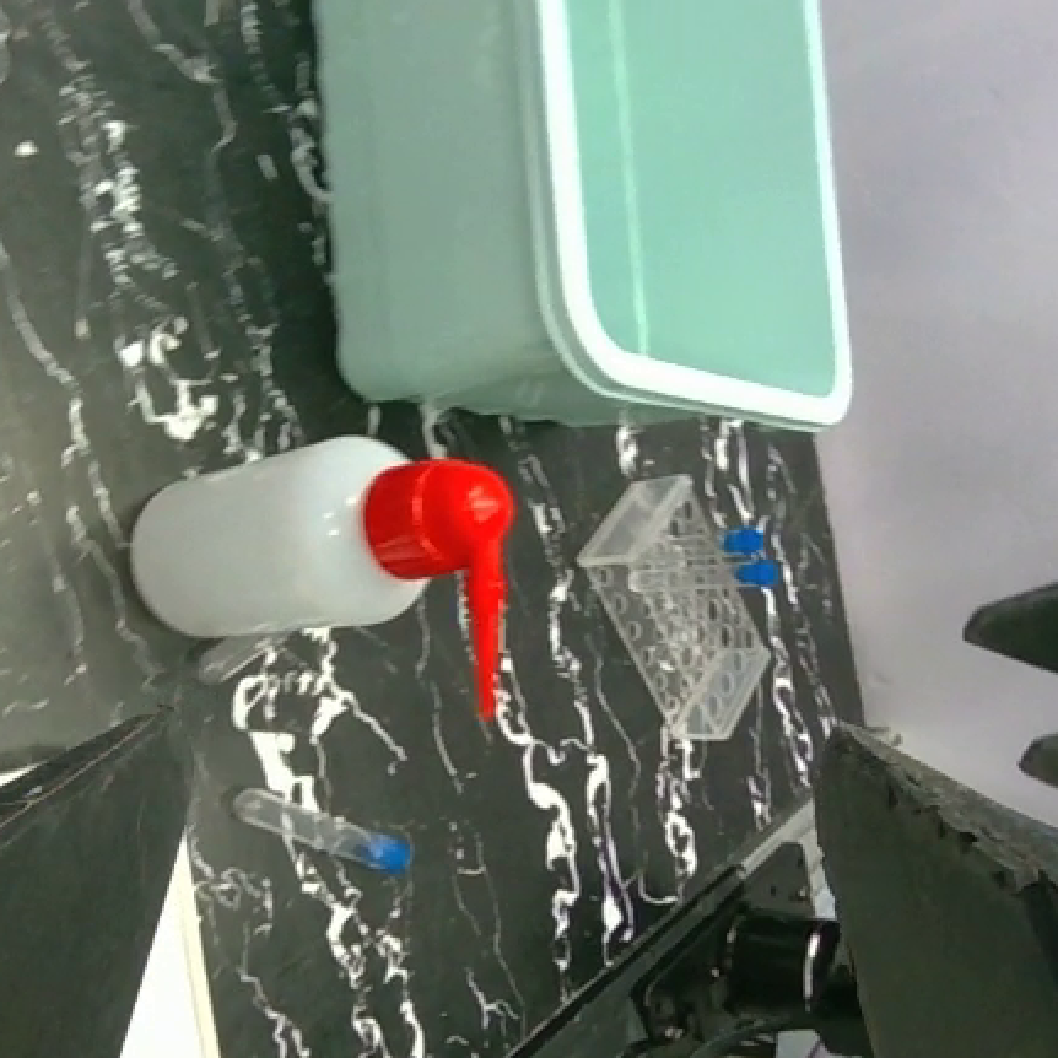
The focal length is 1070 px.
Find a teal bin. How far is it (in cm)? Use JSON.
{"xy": [683, 202], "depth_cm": 53.6}
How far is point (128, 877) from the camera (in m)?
0.13
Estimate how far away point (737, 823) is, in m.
0.67
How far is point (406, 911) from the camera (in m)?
0.46
